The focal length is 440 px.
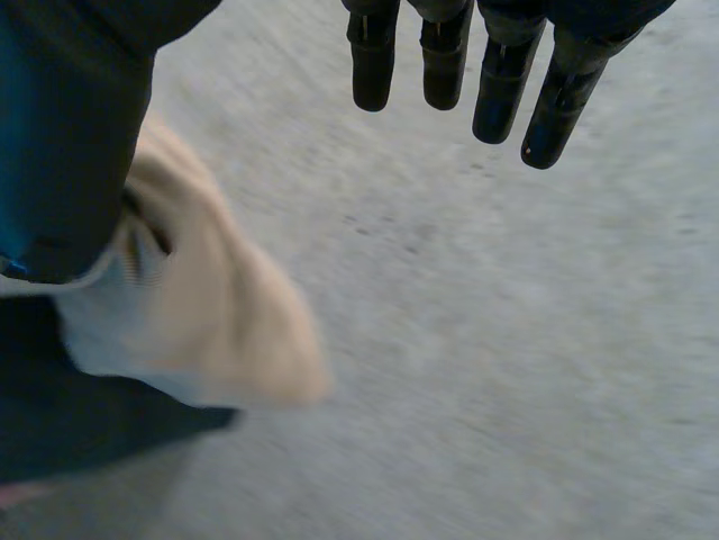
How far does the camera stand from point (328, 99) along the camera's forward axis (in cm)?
61.6

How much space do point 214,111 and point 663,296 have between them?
66.2cm

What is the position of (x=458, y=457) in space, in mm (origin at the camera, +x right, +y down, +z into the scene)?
(141, 261, 604)

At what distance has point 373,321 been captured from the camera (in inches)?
24.16

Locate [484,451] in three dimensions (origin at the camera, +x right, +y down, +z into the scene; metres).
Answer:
(0.176, 0.252, 0.600)

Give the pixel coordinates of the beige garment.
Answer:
(215,321)

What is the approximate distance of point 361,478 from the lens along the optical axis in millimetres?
619

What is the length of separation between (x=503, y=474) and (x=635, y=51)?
1.924 ft

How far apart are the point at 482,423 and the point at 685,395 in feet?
0.864

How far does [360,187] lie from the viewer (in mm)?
613

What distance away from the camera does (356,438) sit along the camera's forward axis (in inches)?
24.36

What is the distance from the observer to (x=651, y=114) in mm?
571

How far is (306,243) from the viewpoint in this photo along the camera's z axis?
62.2 cm

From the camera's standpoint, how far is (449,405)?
23.78 inches

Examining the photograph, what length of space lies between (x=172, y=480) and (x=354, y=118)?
58.8cm
